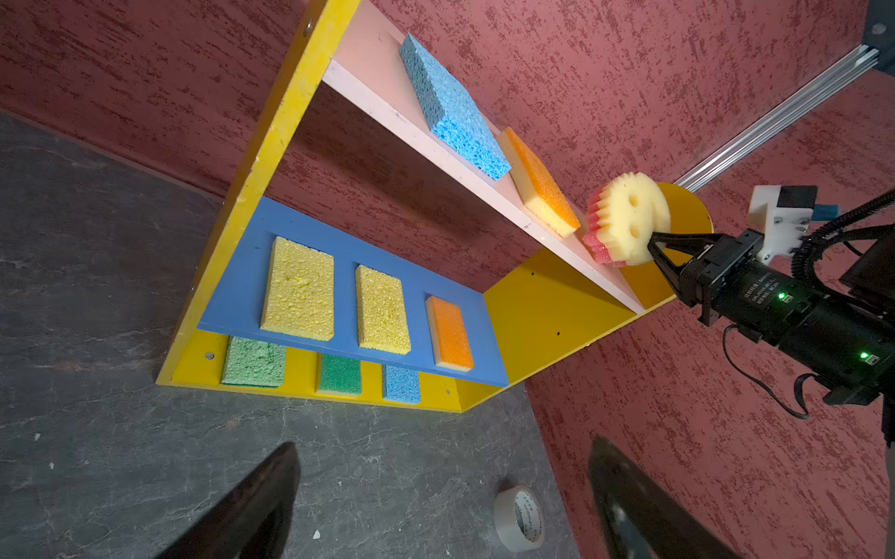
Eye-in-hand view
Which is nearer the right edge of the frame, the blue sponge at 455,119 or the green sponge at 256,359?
the blue sponge

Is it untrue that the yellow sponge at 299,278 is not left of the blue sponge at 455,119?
yes

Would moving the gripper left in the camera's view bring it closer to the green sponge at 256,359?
yes

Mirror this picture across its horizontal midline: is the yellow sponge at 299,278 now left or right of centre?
left

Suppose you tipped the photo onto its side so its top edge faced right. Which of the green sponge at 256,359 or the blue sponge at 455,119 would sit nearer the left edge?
the green sponge

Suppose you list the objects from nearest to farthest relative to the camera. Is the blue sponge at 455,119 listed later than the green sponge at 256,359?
no

